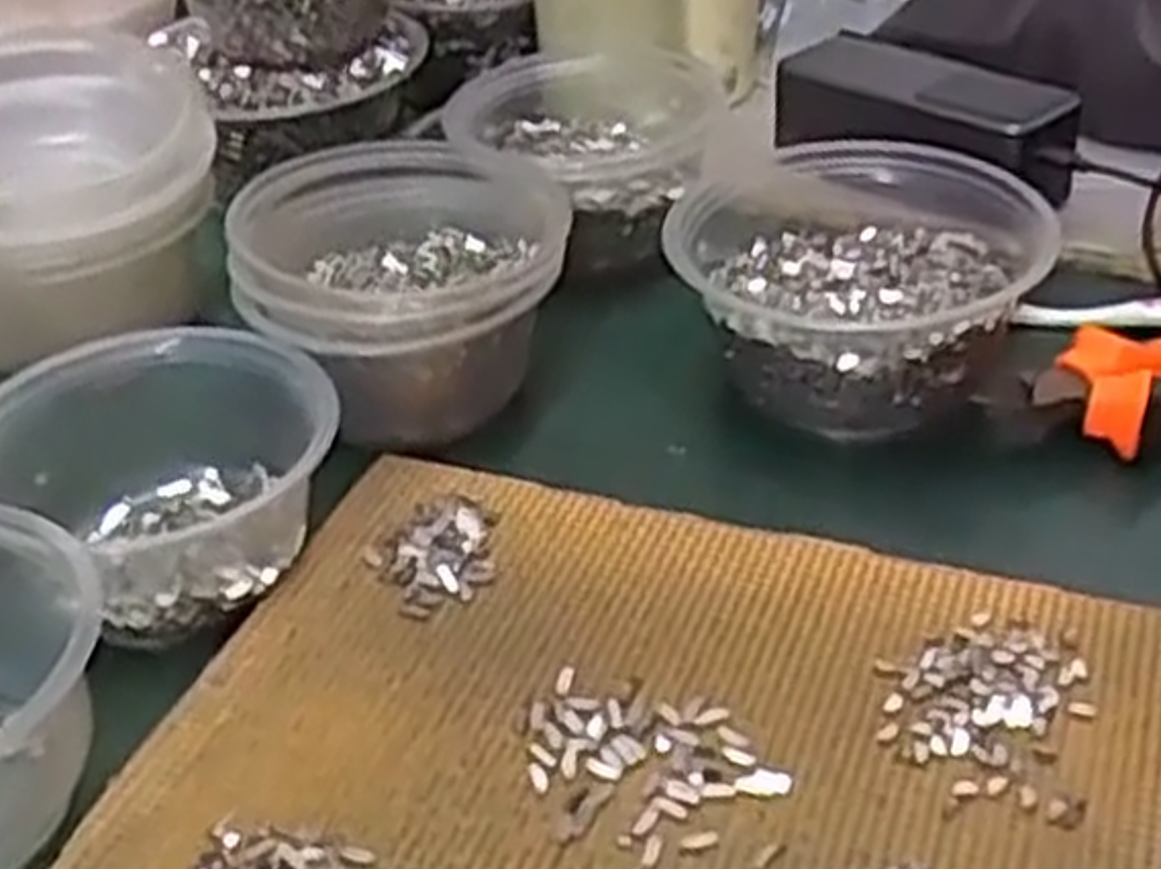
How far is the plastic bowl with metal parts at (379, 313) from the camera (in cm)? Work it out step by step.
Edges: (226, 267), (563, 267)
Real size ≈ 12.2 cm
Size in the image = 563 - 226 = 337 px
Focal length ≈ 1550 px
Distance = focal length * real size / size in the image = 1550 * 12.2 / 337 = 56.1 cm
